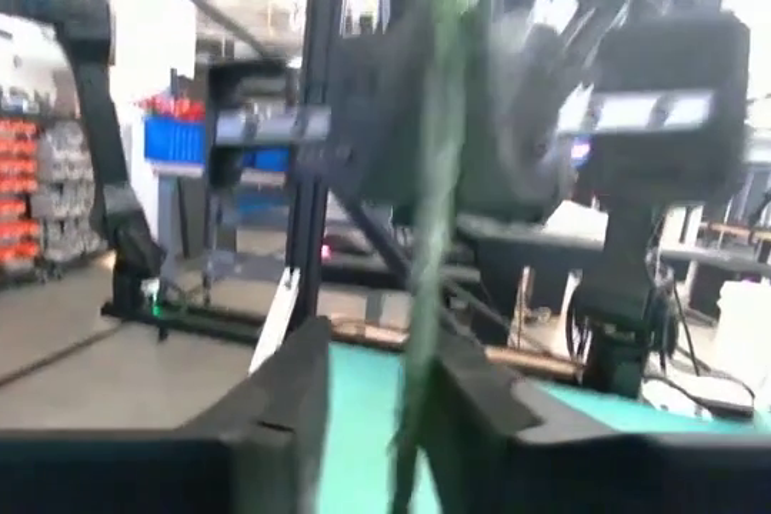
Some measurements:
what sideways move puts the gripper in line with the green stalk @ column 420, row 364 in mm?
8mm to the right.
